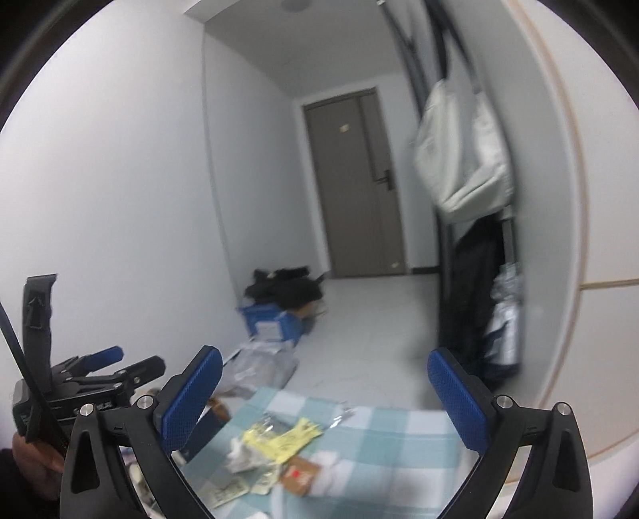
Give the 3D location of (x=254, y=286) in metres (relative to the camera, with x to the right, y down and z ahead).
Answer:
(-0.404, 0.054, 1.336)

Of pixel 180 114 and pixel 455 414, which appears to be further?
pixel 180 114

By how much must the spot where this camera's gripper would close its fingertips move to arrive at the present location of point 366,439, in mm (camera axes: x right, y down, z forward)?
(67, 240, 219)

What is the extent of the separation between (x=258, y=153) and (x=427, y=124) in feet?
5.056

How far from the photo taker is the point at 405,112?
187.6 cm

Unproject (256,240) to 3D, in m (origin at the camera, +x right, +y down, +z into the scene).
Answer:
(-0.470, -0.242, 1.608)

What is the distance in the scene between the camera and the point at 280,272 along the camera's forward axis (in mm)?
1452

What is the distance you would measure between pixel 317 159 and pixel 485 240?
7.441ft

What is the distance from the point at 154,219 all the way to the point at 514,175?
1.233 m

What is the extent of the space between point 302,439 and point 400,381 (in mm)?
788

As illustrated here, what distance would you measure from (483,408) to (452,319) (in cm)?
44.8

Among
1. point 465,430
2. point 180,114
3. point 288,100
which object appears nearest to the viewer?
point 465,430

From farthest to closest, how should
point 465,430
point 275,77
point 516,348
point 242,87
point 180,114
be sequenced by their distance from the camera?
point 275,77 → point 242,87 → point 180,114 → point 516,348 → point 465,430

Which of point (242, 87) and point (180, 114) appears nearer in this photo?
point (180, 114)

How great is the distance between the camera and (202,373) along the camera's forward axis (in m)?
0.085

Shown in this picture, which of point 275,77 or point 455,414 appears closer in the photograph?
point 455,414

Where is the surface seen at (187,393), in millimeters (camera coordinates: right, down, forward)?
(-51, 42, 72)

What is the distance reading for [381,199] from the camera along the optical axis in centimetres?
225.3

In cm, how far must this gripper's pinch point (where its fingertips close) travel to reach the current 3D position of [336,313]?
171.0

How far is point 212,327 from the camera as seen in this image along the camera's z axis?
1179mm

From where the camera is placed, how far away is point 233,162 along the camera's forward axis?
53.61 inches

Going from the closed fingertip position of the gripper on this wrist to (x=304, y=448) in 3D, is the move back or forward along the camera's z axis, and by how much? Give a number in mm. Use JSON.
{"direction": "forward", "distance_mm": 219}

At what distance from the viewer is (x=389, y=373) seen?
1.081 metres

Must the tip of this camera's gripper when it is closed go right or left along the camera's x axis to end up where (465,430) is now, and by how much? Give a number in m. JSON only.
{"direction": "right", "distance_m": 0.049}

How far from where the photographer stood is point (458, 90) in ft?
1.141

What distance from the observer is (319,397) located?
1.001 m

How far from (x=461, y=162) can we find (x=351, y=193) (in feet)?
6.735
